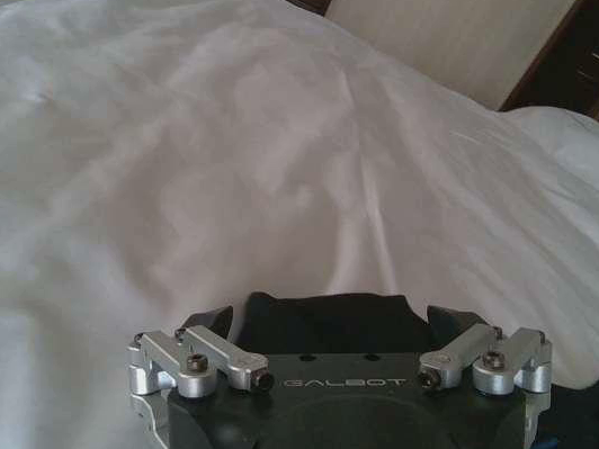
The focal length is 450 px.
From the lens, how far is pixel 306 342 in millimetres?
215

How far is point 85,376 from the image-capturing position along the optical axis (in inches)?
6.87

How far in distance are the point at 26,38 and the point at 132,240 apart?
0.948 feet

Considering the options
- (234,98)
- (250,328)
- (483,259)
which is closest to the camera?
(250,328)

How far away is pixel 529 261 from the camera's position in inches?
17.70

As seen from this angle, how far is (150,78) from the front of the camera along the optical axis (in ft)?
1.406

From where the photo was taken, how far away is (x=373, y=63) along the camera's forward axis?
92.7 centimetres

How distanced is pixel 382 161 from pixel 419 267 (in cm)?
17.0

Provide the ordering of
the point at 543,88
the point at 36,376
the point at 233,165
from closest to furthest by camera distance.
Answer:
1. the point at 36,376
2. the point at 233,165
3. the point at 543,88

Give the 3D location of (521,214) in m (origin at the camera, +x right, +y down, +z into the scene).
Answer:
(0.283, -0.013, 0.558)

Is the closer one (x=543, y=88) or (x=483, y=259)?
(x=483, y=259)

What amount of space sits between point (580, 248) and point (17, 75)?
622 millimetres

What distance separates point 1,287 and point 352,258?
0.675 ft

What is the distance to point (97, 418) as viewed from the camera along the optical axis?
0.543ft

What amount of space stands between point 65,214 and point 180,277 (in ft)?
0.219

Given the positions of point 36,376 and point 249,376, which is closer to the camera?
point 249,376

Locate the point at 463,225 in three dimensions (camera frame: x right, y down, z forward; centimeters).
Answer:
(16.8, 0.1, 45.2)

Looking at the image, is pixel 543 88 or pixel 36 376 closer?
pixel 36 376

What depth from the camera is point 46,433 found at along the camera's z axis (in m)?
0.155

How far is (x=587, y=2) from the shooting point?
282.2 centimetres

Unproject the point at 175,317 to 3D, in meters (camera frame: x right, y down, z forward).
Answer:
(-0.059, 0.044, 0.213)

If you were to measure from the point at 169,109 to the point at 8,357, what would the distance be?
26.6 centimetres

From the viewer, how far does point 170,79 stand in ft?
1.460
